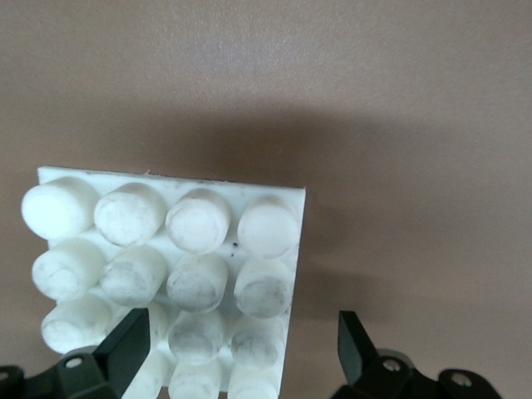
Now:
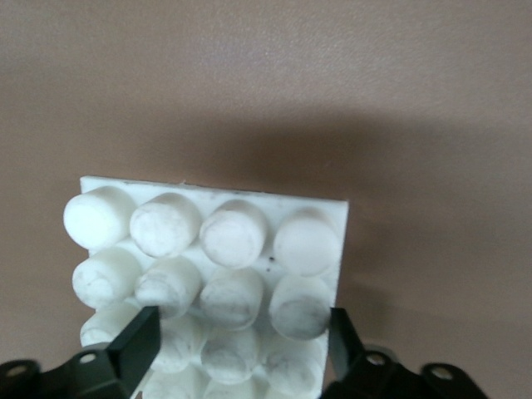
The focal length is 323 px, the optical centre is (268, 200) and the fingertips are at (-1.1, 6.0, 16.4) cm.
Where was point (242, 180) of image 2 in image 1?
[205, 170]
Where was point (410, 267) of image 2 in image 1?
[362, 247]
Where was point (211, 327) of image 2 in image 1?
[178, 312]
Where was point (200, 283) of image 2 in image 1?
[166, 270]
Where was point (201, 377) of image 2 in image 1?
[169, 361]
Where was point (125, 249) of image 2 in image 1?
[88, 240]
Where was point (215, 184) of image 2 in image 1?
[179, 173]
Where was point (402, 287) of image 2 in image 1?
[357, 267]
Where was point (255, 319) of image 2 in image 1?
[220, 301]
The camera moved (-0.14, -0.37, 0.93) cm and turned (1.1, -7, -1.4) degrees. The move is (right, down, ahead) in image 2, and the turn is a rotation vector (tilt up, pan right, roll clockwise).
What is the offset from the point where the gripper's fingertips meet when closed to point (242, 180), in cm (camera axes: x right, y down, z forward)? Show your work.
Match in image 1: (205, 170)
Lens distortion: small
Without the rotation = (205, 170) rotated by (-1.1, 7, 1.4) degrees = (246, 176)
Shift in x = 246 - 242 = 4 px, too small to triangulate
Depth: about 15.0 cm
Right of the camera = (x - centre x) * depth / focal length = (242 - 268) * 15.0 / 323 = -1.2 cm
Down from the camera = (y - centre y) * depth / focal length = (180 - 200) * 15.0 / 323 = -0.9 cm
From the fingertips = (right, down, depth) - fingertips = (-1.2, -0.9, 15.0) - (-1.1, 6.0, 16.4) = (-0.1, -6.9, -1.4) cm
Between the fingers? no
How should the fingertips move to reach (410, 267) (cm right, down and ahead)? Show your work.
Match in image 1: (362, 247)
Lens distortion: small
Without the rotation = (362, 247) rotated by (-1.1, 7, 1.4) degrees = (406, 258)
Shift in y = 258 - 267 = -9 px, too small to triangulate
Depth: about 14.8 cm
Right of the camera = (x - centre x) * depth / focal length = (410 - 268) * 14.8 / 323 = 6.5 cm
Down from the camera = (y - centre y) * depth / focal length = (267 - 200) * 14.8 / 323 = 3.1 cm
From the fingertips = (right, down, depth) - fingertips = (6.5, 3.1, 14.8) - (-1.1, 6.0, 16.4) = (7.6, -2.9, -1.6) cm
Between the fingers? no
